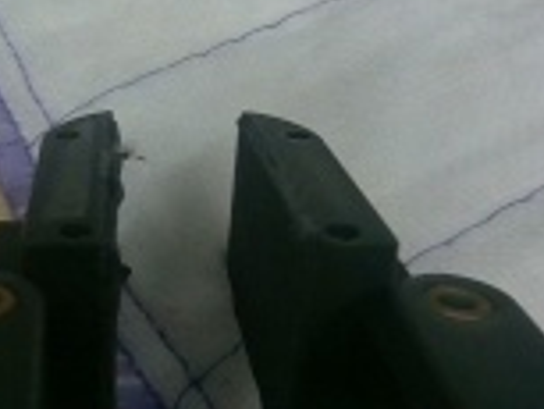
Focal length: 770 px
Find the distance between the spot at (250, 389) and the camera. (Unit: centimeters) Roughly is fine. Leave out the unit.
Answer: 11
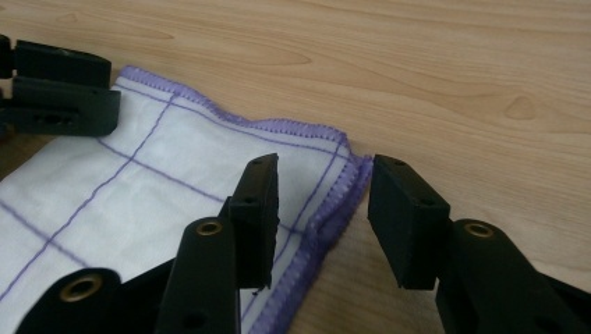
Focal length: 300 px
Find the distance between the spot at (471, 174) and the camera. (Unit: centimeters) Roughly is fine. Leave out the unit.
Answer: 12
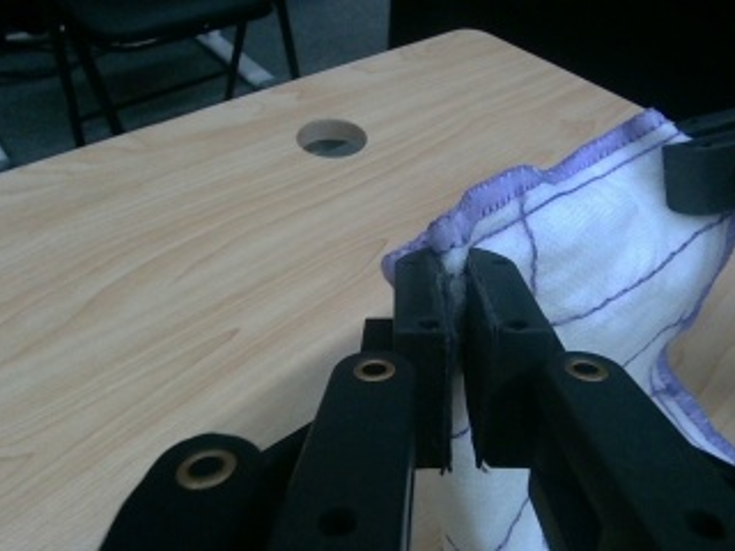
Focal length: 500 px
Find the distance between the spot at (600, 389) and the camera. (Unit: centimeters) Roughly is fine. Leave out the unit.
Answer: 6
